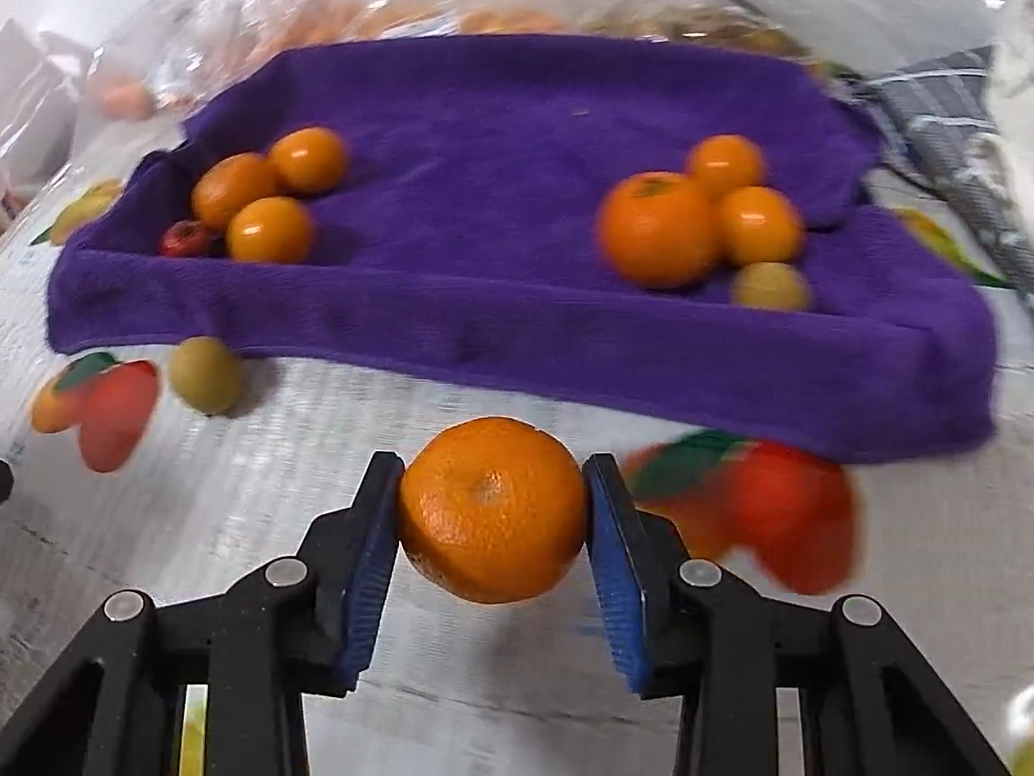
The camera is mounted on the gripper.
Compared to the greenish fruit seen at 771,286, is the purple towel seen at 508,148 more to the left or to the right in this photo?
Answer: left
where is the greenish fruit seen at 771,286 relative to the small red fruit seen at 187,238 in camera left/right, up/down, forward/back terms? Report lengths in inches.
Answer: right by 8.8, down by 1.0, back by 1.9
In camera depth, does carrying the orange mandarin to the small red fruit seen at 187,238 take it farther from the lens or closer to the lens?
Answer: farther
Is the orange mandarin too wide for gripper fingers that max out at 0.75 inches?
Answer: yes
Compared to the small red fruit seen at 187,238, does the orange mandarin lie to the left or the right in this wrist-camera image?
Answer: right
As the frame is displayed, does the greenish fruit seen at 771,286 sit down or up from the orange mandarin?
Answer: up
Is the purple towel seen at 508,148 closer to the camera than the greenish fruit seen at 771,286? Answer closer if so, farther if not.
Answer: farther
